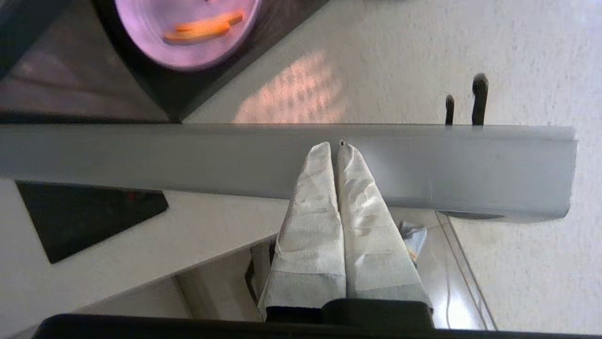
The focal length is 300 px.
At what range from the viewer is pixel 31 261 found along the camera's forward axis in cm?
60.3

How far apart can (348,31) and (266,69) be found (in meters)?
0.121

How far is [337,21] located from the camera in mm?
387

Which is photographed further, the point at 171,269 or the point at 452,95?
the point at 171,269

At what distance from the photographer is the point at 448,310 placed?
15.83 inches

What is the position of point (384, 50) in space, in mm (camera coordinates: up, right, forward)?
(151, 103, 375)

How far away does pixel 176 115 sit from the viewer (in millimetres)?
446

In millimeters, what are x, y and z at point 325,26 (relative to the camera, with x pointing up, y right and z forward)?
(189, 31, 391)

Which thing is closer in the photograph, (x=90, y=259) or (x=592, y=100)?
(x=592, y=100)

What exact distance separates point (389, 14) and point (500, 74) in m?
0.149

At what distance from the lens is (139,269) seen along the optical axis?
524 millimetres

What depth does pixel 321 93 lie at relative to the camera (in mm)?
404

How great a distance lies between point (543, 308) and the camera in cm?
36.8

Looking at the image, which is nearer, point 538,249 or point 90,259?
point 538,249

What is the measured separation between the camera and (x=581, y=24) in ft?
1.059

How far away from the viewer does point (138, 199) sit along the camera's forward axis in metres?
0.501

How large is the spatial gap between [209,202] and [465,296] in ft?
1.258

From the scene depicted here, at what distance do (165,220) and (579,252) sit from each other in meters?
0.573

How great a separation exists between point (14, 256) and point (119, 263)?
10.89 inches

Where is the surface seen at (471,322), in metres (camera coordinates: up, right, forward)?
(-0.201, 0.225, 0.396)

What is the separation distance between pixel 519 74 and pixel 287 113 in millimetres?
285
